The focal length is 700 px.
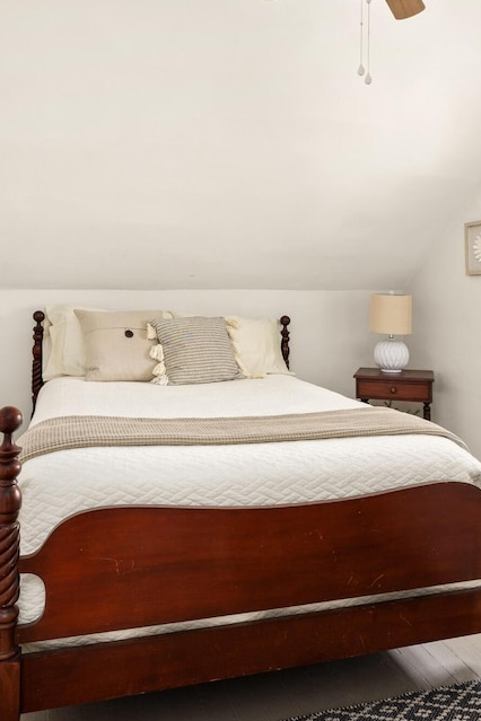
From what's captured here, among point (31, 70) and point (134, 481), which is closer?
point (134, 481)

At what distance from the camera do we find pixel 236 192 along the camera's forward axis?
378 cm

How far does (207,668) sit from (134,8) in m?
2.31

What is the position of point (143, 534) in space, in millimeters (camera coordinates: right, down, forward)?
(-244, 442, 1798)

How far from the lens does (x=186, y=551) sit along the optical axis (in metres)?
1.83

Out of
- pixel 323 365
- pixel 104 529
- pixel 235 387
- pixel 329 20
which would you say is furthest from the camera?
pixel 323 365

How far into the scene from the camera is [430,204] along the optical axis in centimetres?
406

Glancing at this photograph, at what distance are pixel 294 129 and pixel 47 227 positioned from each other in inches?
55.4

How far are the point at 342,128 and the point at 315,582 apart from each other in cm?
234

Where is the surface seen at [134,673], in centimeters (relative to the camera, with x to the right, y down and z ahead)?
(-27, 79, 179)

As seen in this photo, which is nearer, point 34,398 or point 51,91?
point 51,91

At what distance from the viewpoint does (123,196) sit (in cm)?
369

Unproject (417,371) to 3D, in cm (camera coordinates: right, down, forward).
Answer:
(111, 7, 438)

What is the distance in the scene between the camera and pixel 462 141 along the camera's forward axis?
359cm

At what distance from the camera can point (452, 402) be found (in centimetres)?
420

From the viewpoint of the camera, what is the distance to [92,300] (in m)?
4.25

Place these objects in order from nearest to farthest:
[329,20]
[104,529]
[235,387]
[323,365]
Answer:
[104,529] < [329,20] < [235,387] < [323,365]

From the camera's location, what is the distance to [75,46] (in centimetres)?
280

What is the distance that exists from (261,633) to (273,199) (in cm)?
256

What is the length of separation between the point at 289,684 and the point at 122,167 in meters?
2.48

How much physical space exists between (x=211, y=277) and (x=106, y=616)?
2.84 metres

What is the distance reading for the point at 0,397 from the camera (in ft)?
13.6

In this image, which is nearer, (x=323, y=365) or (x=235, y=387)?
(x=235, y=387)
